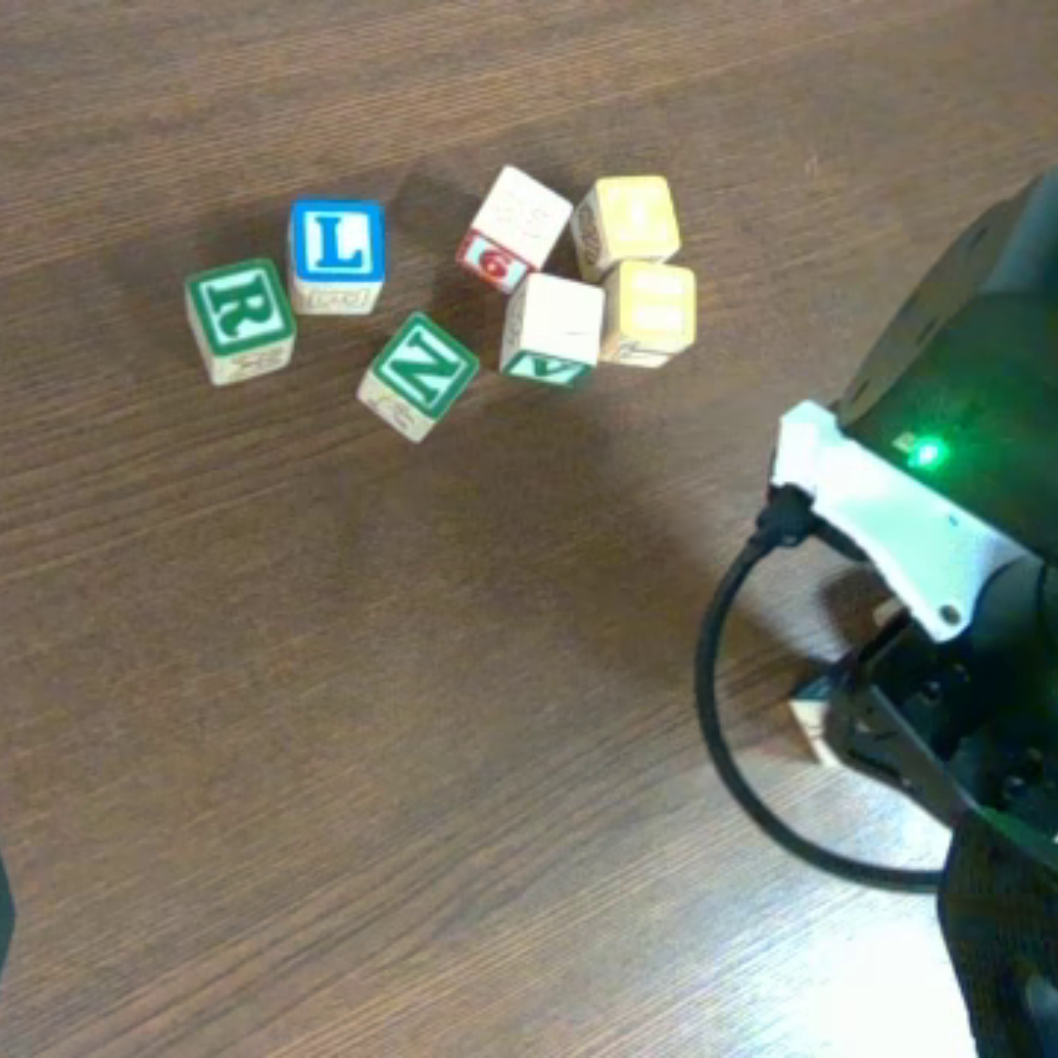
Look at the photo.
* **the neighbour cube at <424, 368> width, estimated (inches):** 1.2
* **the blue-faced cube at <339, 245> real width (inches):** 1.3
* **depth of the neighbour cube at <424, 368> (inches):** 13.1
